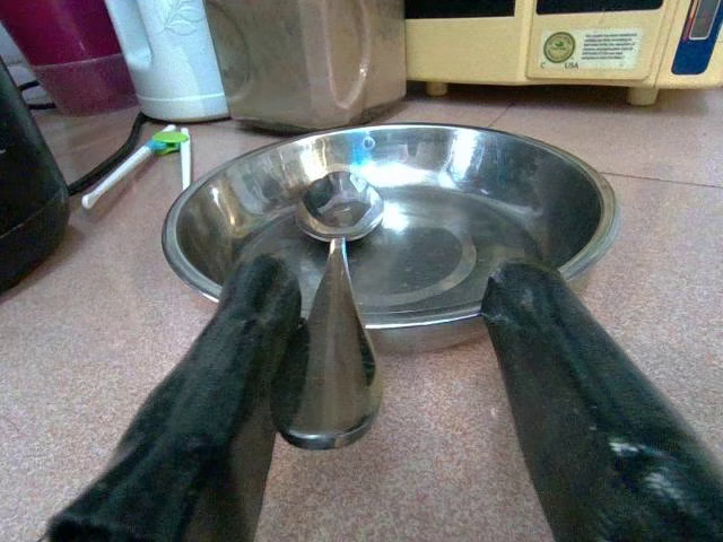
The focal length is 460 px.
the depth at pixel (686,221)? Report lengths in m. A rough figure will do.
Depth: 0.21 metres.
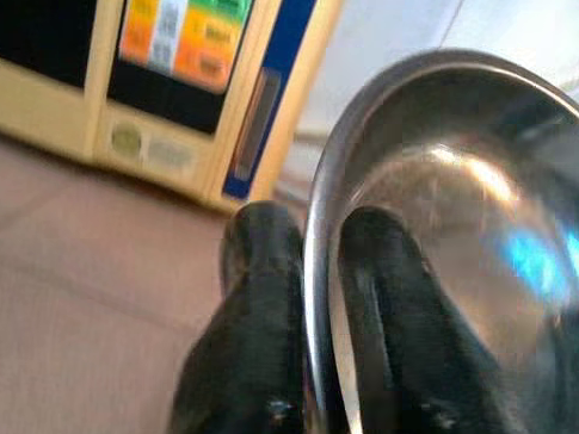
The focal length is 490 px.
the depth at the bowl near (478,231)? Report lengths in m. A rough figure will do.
Depth: 0.17 metres.
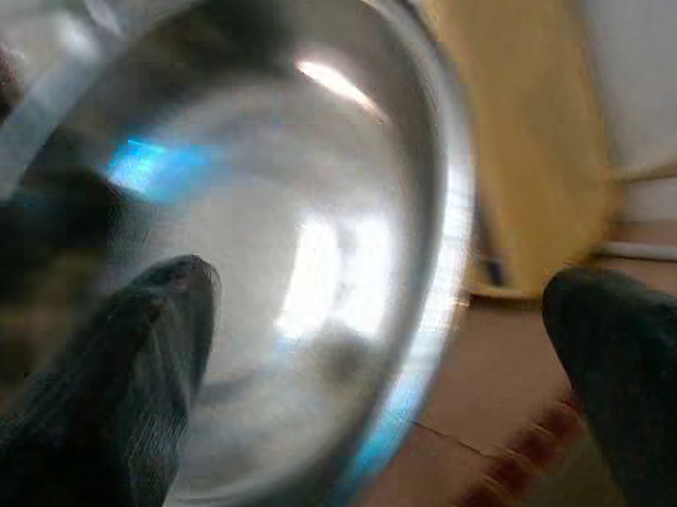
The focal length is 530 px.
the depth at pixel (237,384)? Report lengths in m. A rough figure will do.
Depth: 0.14 metres.
